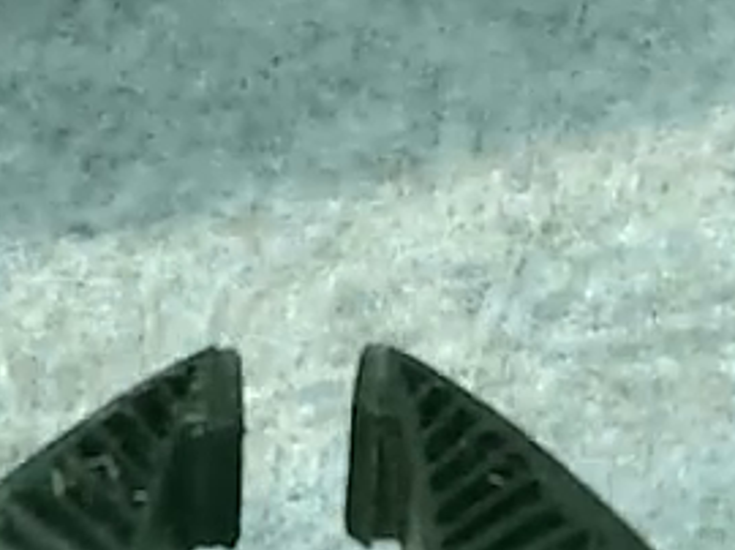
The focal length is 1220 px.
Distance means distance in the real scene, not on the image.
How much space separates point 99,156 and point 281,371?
47 millimetres

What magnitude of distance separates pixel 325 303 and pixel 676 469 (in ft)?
0.19

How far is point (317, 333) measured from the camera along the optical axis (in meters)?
0.19

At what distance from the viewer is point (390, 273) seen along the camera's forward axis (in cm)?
19.2

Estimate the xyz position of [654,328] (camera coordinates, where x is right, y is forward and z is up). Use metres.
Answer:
(0.043, 0.187, -0.008)

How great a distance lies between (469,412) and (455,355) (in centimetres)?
7.1

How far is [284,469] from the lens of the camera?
187 millimetres

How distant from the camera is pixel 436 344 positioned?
190mm

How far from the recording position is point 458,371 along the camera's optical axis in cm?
18.9

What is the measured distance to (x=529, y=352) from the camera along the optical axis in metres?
0.19

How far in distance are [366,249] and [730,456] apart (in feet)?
0.20

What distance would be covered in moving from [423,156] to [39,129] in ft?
0.21

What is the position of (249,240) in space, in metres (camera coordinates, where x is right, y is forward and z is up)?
(-0.019, 0.194, 0.005)

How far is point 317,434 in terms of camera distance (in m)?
0.19

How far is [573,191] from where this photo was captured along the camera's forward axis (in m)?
0.19

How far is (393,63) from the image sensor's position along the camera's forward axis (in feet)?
0.65

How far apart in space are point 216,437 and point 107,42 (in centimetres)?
10.9

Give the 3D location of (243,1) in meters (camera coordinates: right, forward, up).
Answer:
(-0.021, 0.202, 0.046)
